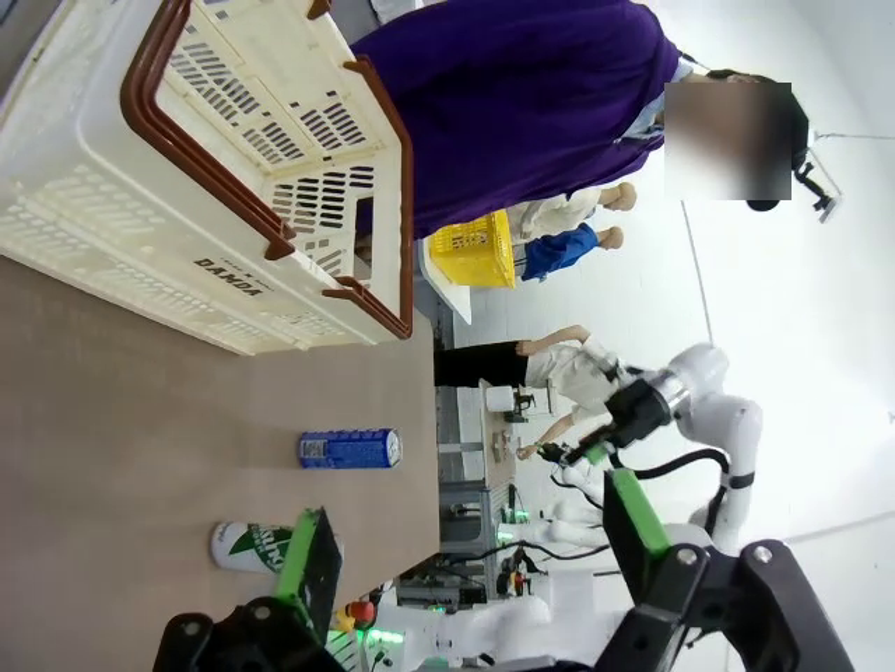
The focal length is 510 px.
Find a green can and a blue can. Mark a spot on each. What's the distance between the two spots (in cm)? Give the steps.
Green can: at (253, 543), depth ≈ 39.1 cm
Blue can: at (351, 448), depth ≈ 55.7 cm
Difference across the image ≈ 8.0 cm
Depth difference = 55.7 - 39.1 = 16.6 cm
Straight-line distance = √(difference across the image² + depth difference²) = √(8.0² + 16.6²) = 18.4 cm
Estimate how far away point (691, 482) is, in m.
3.11
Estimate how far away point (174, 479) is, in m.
0.36
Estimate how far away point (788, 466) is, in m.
2.80
